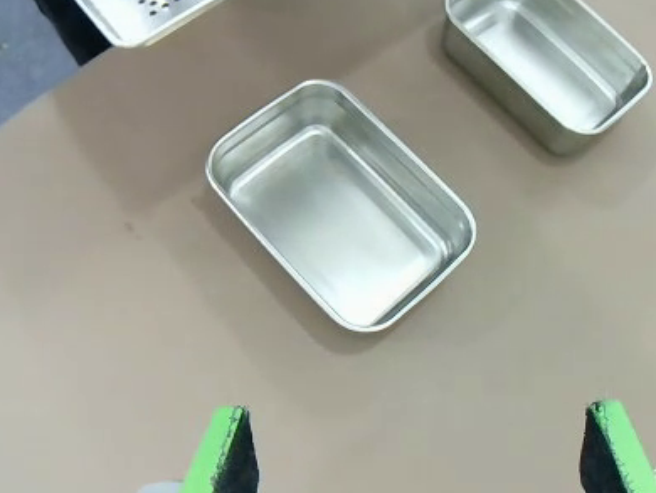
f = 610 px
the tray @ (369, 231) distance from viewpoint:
48cm.
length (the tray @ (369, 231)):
19cm.
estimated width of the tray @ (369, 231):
13cm.
